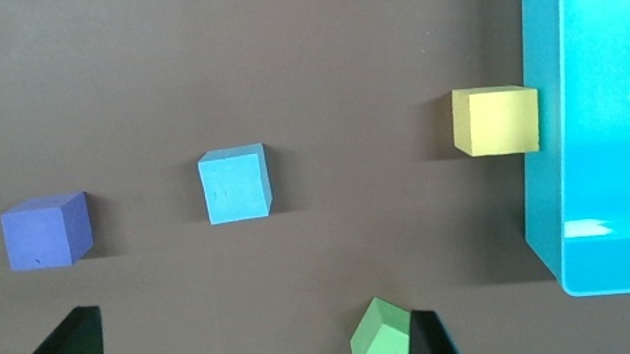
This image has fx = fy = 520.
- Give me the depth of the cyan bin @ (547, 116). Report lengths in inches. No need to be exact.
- approx. 19 in
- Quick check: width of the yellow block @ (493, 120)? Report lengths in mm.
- approx. 83 mm
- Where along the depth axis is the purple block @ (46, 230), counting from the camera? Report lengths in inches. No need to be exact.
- approx. 20 in
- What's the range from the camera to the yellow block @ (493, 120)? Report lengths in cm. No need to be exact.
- approx. 48 cm
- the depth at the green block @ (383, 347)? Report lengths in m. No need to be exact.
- approx. 0.52 m
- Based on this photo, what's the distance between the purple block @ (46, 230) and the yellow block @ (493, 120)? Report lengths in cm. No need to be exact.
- approx. 44 cm
